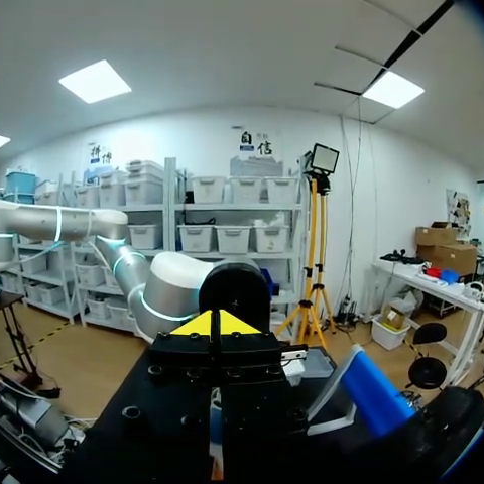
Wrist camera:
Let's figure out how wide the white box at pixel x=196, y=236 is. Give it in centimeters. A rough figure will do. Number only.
26
